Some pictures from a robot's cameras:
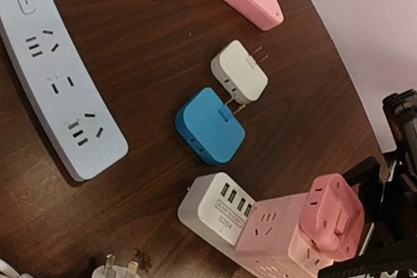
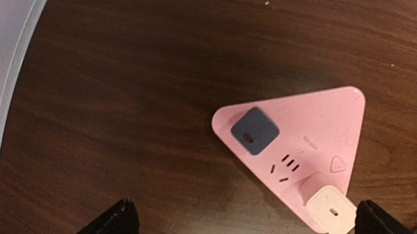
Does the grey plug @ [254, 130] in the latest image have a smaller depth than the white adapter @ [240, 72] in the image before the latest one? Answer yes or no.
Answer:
Yes.
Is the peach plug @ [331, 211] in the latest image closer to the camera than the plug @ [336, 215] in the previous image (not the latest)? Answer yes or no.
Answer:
Yes.
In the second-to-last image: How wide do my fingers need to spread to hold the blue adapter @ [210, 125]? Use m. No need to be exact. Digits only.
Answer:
0.07
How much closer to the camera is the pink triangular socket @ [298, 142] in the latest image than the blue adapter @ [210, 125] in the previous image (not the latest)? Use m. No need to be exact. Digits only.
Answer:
0.05
